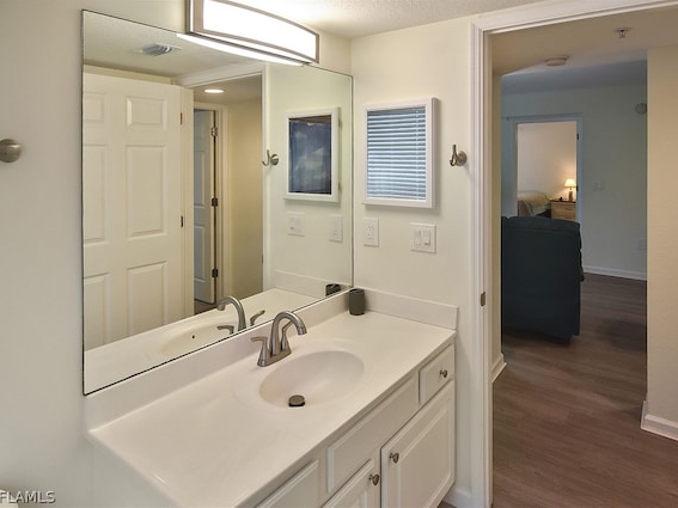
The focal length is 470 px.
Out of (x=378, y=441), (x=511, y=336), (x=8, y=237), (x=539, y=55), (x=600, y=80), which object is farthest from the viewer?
(x=600, y=80)

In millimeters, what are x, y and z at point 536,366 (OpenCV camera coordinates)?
(1480, 842, 3502)

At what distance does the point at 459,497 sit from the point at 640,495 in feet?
2.79

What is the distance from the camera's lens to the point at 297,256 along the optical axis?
2.08 metres

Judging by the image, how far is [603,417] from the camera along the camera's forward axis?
278 cm

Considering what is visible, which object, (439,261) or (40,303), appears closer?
(40,303)

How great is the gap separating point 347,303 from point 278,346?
603 mm

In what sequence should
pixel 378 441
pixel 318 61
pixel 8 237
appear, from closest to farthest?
pixel 8 237 < pixel 378 441 < pixel 318 61

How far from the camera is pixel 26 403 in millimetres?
1137

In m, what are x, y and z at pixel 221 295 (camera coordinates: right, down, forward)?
(-0.42, 0.15, 1.72)

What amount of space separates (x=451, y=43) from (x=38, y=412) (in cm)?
184

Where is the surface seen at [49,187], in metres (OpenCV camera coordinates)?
(-0.69, -0.16, 1.15)

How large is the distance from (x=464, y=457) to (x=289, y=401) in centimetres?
90

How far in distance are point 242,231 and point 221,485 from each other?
3.31ft

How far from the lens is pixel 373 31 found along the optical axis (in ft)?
6.67

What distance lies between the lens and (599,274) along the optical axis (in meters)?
6.17

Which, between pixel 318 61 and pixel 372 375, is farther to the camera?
pixel 318 61

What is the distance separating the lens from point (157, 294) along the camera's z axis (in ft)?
4.91

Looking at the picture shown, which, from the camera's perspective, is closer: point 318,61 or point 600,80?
point 318,61

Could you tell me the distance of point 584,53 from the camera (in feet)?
8.74

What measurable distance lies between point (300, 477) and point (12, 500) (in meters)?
0.64

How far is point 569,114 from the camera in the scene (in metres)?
6.16

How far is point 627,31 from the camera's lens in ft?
7.02
